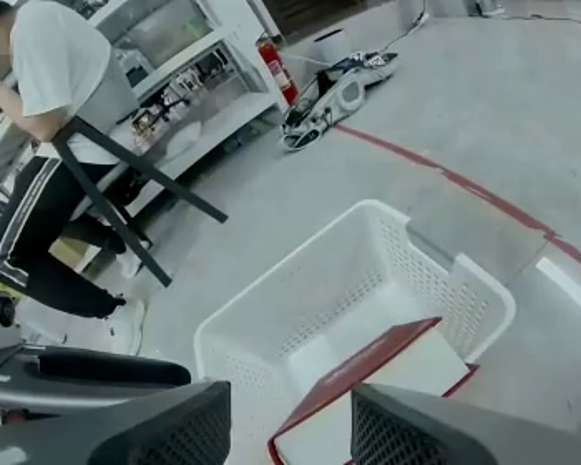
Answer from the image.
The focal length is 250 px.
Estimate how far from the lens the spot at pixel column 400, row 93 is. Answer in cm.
about 102.1 centimeters
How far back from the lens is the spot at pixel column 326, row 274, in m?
about 0.409 meters
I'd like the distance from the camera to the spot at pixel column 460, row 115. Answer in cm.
about 73.8 centimeters
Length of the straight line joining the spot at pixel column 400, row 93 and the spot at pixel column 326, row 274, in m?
about 1.024 meters
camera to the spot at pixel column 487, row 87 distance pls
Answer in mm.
about 776 millimeters
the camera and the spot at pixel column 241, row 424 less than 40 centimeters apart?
yes
